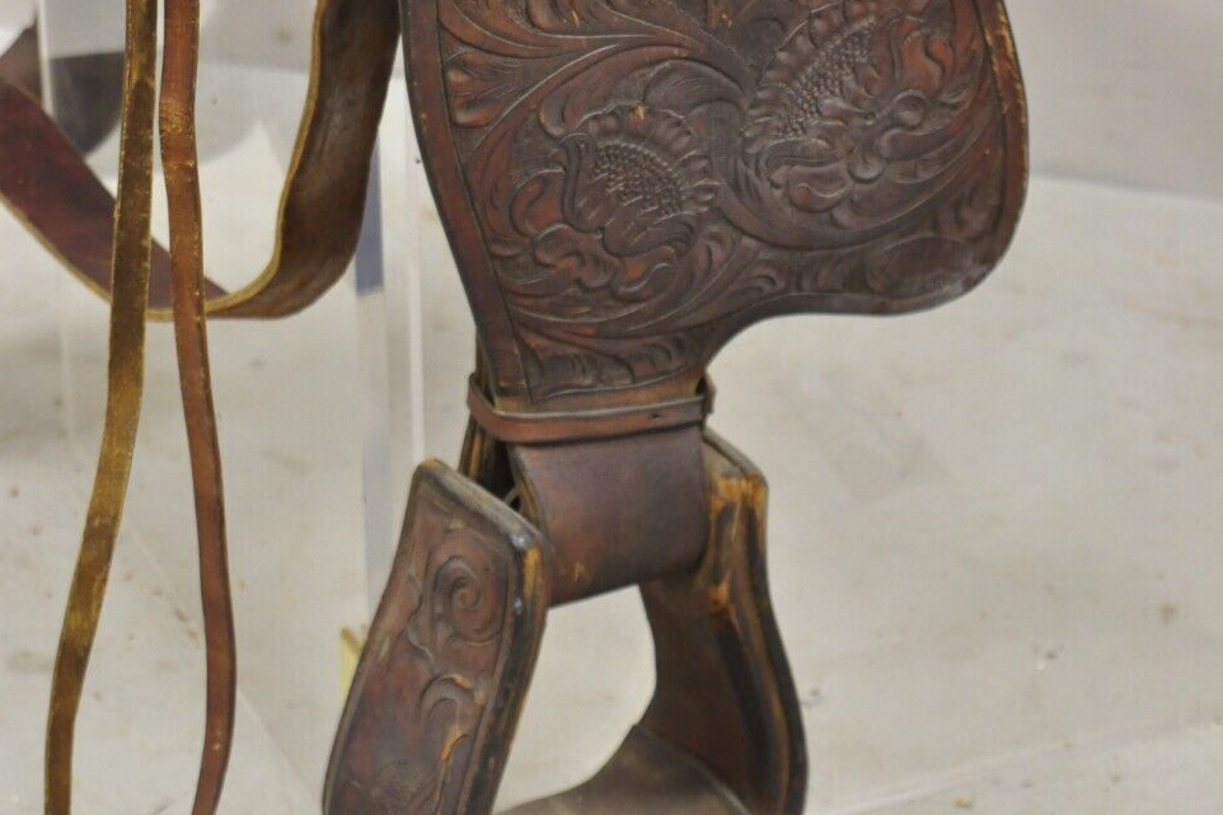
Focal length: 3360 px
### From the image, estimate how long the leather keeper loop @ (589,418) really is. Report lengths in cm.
7.6 centimetres.

